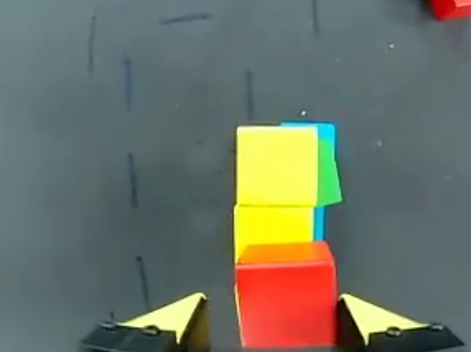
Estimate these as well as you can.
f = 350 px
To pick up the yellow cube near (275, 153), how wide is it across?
approximately 1.2 inches
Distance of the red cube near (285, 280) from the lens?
approximately 3.9 inches
